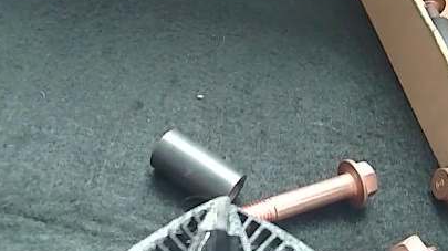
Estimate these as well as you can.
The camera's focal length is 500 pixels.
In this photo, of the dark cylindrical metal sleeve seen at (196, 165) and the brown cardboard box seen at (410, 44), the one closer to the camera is the dark cylindrical metal sleeve.
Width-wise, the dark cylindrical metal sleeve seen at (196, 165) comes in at 1.7 cm.
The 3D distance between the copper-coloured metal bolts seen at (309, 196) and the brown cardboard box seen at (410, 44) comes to 10.4 cm.
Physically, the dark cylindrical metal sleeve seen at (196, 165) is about 3.4 cm in length.
